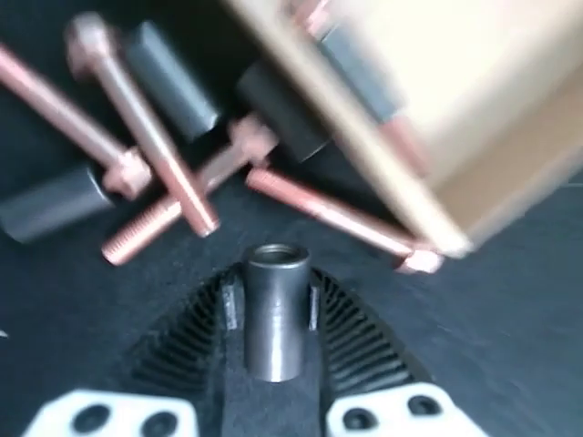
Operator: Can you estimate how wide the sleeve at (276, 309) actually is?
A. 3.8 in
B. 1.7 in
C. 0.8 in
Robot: C
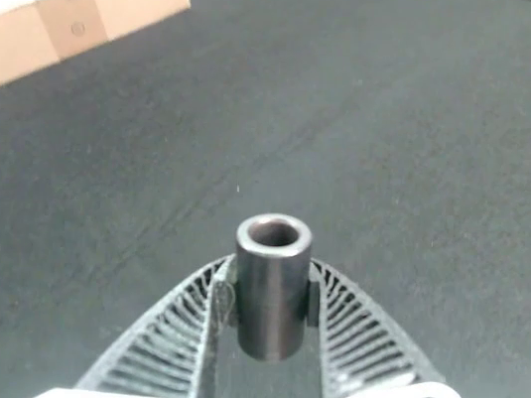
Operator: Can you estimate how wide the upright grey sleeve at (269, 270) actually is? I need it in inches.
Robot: 0.7 in
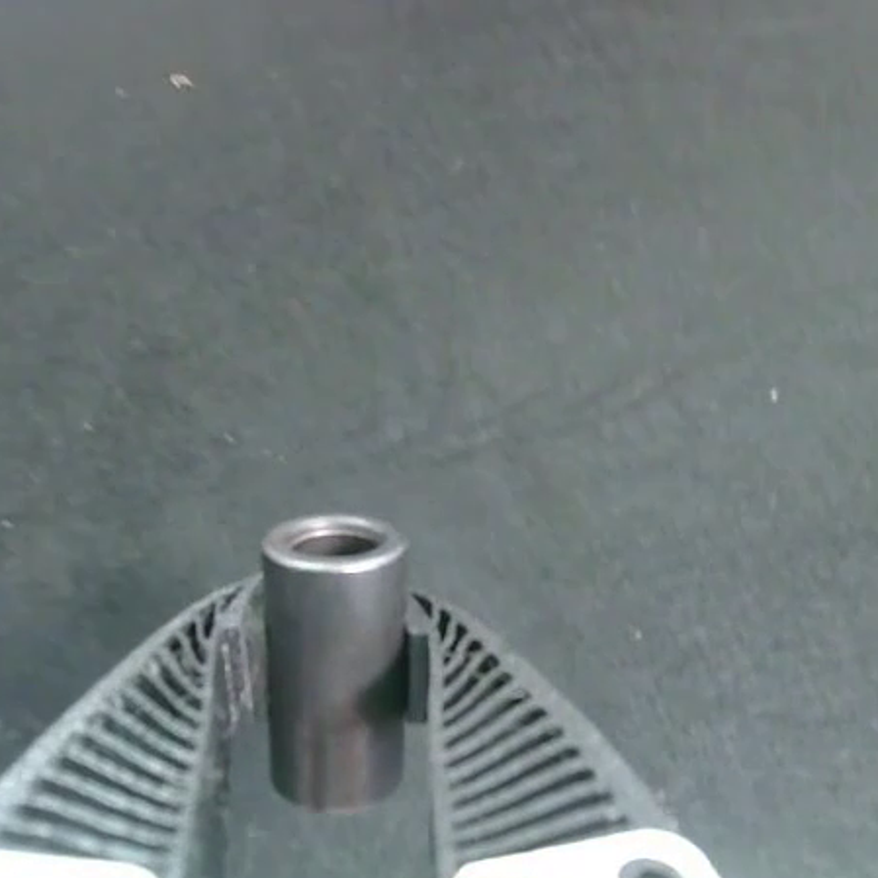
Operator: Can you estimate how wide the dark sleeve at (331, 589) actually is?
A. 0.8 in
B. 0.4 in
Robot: A
